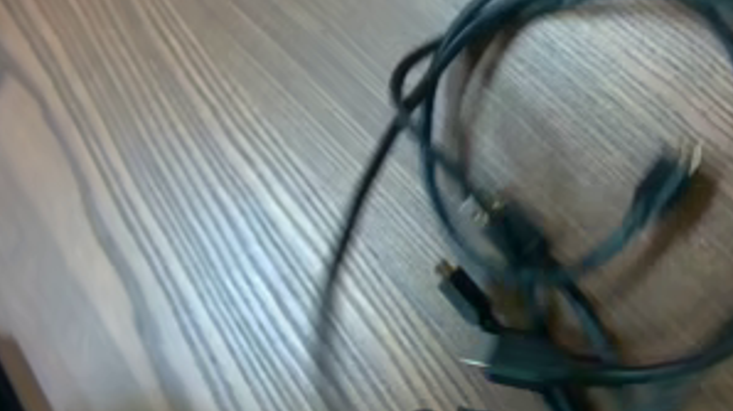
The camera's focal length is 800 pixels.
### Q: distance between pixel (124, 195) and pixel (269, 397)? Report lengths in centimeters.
roughly 14.3 centimeters

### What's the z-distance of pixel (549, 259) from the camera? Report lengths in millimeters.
300 millimeters or so.

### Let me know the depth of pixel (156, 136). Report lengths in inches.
The depth is 17.1 inches.

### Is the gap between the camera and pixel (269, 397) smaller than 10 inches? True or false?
false

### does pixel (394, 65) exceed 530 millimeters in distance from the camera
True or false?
false

